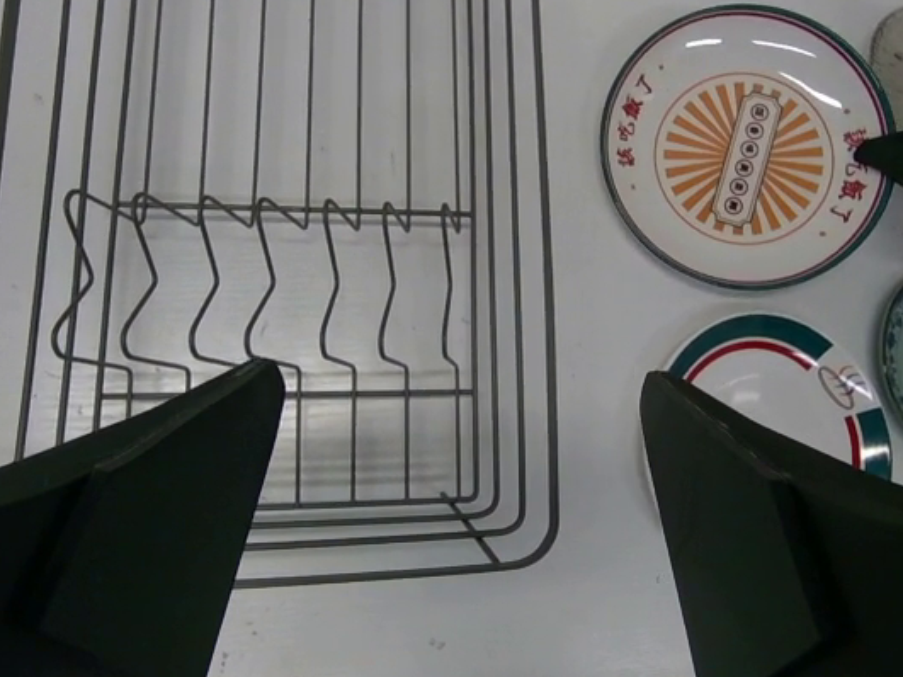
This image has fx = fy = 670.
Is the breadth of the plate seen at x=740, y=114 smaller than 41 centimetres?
Yes.

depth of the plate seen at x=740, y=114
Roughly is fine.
Somewhere near 19 inches.

